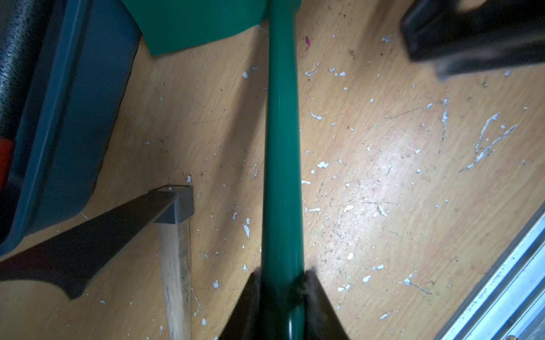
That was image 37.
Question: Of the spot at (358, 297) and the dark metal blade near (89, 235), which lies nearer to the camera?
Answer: Should be the dark metal blade near (89, 235).

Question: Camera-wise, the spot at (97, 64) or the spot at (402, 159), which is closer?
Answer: It's the spot at (97, 64).

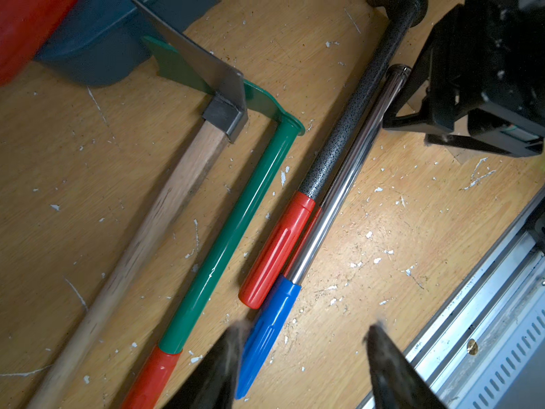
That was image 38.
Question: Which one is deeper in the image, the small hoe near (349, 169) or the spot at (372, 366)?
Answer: I think the small hoe near (349, 169).

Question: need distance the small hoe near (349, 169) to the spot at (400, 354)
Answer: The distance is about 0.18 m.

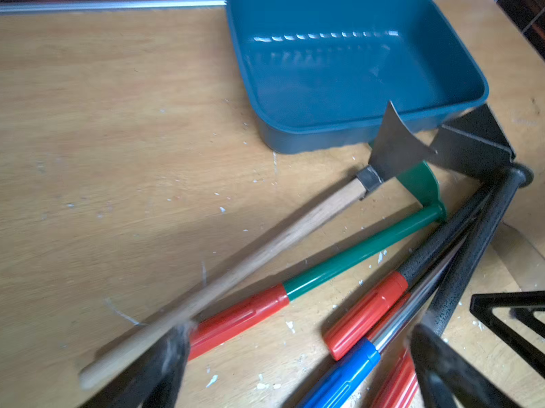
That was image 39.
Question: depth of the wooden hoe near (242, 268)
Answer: Around 0.25 m.

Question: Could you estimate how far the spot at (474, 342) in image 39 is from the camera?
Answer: Roughly 0.26 m.

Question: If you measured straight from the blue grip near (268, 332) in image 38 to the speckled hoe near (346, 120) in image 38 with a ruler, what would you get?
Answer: Around 0.21 m, point to point.

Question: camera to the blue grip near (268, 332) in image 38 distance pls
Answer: Roughly 0.22 m.

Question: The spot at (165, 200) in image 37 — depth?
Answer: Depth: 0.16 m.

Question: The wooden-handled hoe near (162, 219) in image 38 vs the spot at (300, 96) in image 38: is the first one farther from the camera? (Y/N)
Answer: N

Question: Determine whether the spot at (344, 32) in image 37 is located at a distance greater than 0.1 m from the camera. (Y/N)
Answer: Y

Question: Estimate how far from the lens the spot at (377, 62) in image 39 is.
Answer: 0.40 m or so.

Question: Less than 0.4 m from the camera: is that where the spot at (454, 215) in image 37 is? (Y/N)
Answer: Y

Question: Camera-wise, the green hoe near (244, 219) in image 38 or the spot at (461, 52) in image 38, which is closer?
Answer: The spot at (461, 52) in image 38, by the look of it.

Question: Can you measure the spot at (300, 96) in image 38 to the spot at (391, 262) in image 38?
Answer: About 0.20 m.

